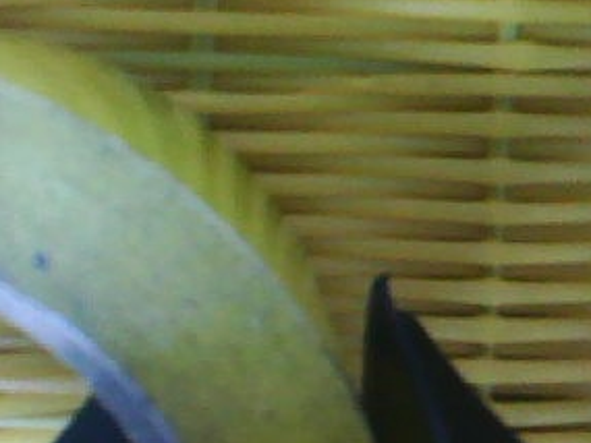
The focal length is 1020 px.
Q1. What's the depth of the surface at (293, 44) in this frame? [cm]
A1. The depth is 12.9 centimeters.

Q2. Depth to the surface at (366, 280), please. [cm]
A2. Depth: 13.6 centimeters.

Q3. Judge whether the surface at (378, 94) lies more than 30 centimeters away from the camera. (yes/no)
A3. no

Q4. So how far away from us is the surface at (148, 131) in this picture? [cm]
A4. I'd say 9.6 centimeters.

